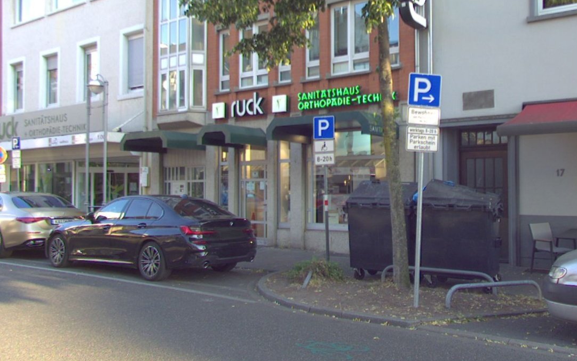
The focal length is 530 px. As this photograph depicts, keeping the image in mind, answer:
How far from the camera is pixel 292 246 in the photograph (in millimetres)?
13025

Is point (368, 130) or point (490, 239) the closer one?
point (490, 239)

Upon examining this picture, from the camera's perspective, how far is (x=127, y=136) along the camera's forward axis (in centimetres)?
1499

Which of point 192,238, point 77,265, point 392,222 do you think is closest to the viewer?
point 392,222

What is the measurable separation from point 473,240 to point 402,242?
115 centimetres

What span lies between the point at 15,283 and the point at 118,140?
768cm

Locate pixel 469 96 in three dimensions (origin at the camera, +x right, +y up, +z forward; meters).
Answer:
(3.62, 1.63, 10.32)

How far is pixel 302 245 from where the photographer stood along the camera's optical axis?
12.8 metres

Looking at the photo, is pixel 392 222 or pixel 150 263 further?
pixel 150 263

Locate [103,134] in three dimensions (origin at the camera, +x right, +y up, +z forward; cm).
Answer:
(-529, 129, 1598)

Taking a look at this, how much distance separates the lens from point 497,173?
33.8 ft

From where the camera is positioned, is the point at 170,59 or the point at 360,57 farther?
the point at 170,59

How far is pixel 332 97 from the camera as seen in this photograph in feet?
40.2

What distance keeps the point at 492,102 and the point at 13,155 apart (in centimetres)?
1791

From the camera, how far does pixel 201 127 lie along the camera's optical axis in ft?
49.4

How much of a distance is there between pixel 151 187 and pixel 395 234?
9.95 m

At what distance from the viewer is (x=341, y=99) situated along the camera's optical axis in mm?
12028

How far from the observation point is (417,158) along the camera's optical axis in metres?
11.0

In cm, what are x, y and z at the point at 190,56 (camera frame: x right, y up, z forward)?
(-268, 332, 1501)

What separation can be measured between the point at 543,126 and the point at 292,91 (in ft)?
22.2

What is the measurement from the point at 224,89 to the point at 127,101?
420 centimetres

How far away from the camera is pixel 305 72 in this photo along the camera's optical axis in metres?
13.0

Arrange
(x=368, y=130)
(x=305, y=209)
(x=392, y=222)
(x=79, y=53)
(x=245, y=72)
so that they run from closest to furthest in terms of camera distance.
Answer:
(x=392, y=222)
(x=368, y=130)
(x=305, y=209)
(x=245, y=72)
(x=79, y=53)
